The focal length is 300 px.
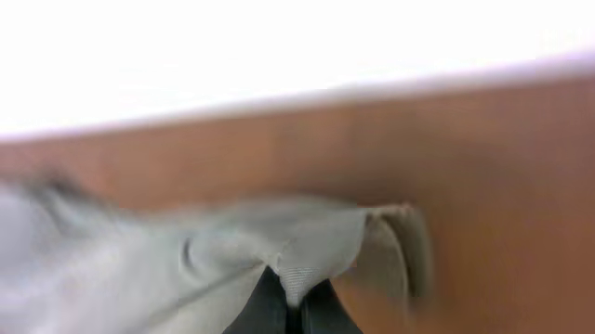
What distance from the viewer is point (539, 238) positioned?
10.75 inches

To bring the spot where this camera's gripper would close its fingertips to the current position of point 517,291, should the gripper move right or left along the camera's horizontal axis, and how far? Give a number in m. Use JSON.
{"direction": "right", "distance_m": 0.188}

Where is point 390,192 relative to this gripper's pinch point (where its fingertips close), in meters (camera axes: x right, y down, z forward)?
(0.104, -0.006, 0.231)

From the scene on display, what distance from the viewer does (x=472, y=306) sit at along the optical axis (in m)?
0.25

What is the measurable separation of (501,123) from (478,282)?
19.5cm

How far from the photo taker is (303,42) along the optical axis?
351mm

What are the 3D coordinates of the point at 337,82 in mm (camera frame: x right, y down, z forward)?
(56, -111, 400)

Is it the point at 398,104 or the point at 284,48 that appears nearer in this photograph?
the point at 284,48

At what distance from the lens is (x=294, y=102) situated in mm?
429

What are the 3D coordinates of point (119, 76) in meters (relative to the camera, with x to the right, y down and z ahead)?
(-0.225, -0.115, 0.384)

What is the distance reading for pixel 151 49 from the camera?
0.35 m

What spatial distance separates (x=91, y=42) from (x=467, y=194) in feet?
1.48

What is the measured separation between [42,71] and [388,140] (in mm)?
442

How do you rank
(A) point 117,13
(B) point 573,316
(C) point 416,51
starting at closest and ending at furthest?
(B) point 573,316, (A) point 117,13, (C) point 416,51

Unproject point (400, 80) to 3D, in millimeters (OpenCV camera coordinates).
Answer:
(141, -114, 401)

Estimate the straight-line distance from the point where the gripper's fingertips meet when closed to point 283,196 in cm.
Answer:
25.1

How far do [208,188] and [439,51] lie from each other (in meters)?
0.33

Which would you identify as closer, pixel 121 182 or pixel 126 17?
pixel 126 17

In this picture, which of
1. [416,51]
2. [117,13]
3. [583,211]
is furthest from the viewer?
[416,51]

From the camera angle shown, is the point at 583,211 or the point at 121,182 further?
the point at 121,182

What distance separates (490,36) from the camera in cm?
35.1

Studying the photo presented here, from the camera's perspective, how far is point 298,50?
1.176ft

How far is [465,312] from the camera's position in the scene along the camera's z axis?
0.821 feet

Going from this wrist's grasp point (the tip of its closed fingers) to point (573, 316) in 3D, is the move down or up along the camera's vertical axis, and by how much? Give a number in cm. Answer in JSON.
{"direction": "down", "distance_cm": 8.5}

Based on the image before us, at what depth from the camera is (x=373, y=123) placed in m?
0.38

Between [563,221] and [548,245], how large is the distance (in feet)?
0.10

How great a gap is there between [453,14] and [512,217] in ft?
0.73
